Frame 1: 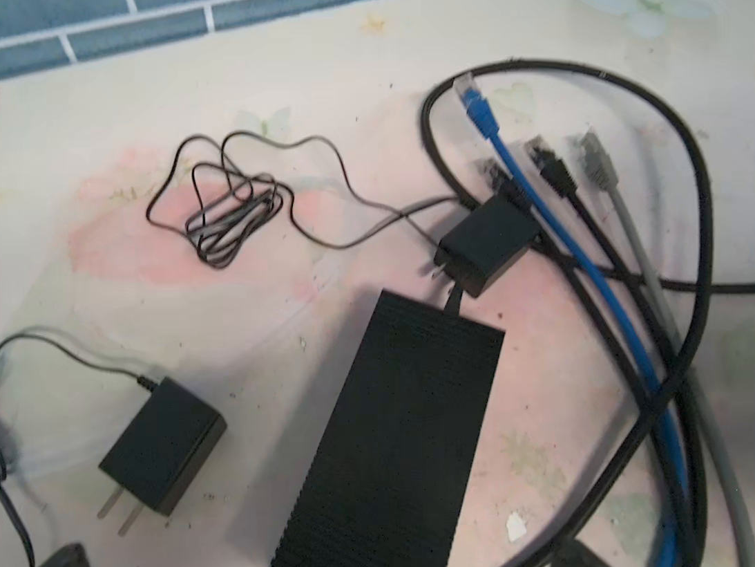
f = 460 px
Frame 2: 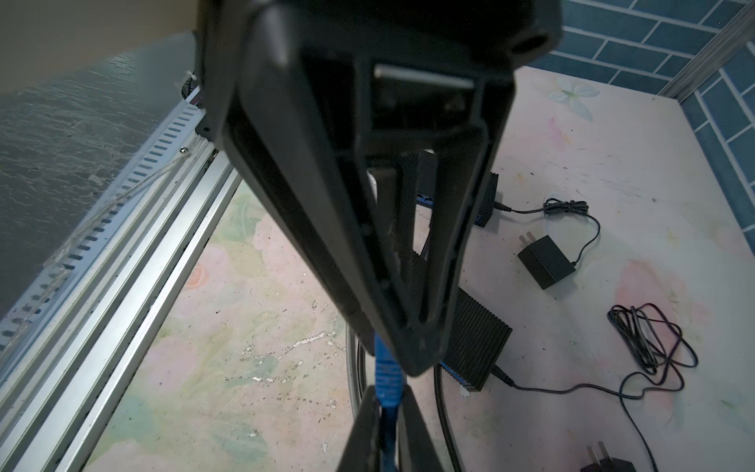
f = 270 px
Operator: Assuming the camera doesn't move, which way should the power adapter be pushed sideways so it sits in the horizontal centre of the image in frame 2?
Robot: Left.
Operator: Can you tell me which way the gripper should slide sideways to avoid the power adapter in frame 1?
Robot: Right.
